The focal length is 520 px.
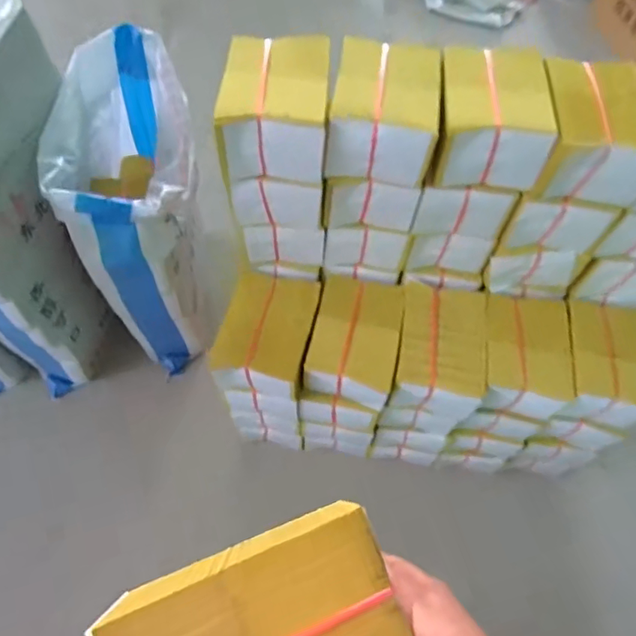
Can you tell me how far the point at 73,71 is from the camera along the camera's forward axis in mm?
966

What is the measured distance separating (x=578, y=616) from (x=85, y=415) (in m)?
1.31

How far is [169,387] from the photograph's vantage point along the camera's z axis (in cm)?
130.8

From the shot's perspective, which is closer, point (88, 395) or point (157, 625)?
point (157, 625)

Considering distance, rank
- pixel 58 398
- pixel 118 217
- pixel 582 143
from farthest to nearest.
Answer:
pixel 58 398 → pixel 118 217 → pixel 582 143

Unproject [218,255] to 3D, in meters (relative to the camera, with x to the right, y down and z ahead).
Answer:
(-0.281, -0.177, 1.460)

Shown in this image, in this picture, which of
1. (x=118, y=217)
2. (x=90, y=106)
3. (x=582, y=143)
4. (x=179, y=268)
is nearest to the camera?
(x=582, y=143)

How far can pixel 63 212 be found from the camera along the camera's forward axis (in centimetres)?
87.1

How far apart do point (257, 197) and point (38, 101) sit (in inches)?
17.39

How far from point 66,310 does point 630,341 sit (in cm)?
115.2

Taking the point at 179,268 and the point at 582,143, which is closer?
the point at 582,143

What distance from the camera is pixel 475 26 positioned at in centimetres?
205.9

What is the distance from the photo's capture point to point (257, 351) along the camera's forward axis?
3.020 ft

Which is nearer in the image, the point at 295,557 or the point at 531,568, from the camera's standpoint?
the point at 295,557

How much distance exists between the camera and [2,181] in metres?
0.88

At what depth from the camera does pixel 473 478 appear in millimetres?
1267

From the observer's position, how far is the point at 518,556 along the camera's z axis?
1268 millimetres

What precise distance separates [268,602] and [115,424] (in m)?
1.01

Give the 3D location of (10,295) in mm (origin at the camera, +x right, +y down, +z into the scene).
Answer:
(-577, -42, 969)

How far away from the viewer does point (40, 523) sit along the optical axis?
1263 millimetres

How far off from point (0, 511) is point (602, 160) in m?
1.47

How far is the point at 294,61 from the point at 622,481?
1.27 metres

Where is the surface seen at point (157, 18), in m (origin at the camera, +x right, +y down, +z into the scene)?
(-0.651, -1.217, 2.094)
